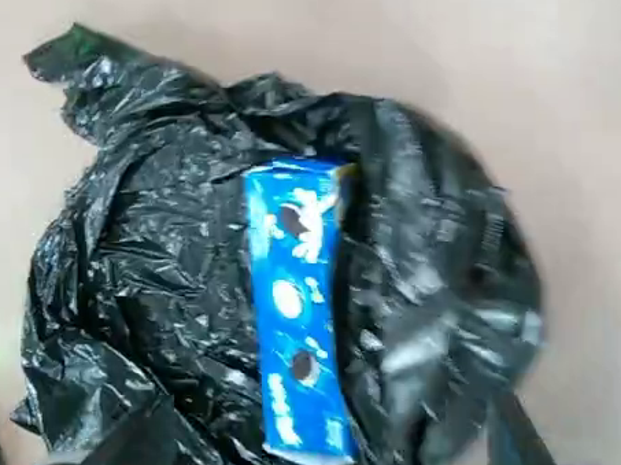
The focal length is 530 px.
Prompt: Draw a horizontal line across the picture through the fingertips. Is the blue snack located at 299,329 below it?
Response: no

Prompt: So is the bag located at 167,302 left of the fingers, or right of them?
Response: left

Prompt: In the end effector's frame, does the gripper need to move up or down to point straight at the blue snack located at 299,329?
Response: down

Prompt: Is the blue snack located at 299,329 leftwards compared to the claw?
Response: yes

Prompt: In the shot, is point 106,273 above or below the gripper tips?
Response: above

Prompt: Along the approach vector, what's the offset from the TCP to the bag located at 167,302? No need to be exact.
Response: about 24 cm

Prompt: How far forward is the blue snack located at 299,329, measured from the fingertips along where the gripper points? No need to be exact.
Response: about 15 cm

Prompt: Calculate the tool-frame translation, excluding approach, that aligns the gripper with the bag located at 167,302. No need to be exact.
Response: left by 14 cm; down by 4 cm

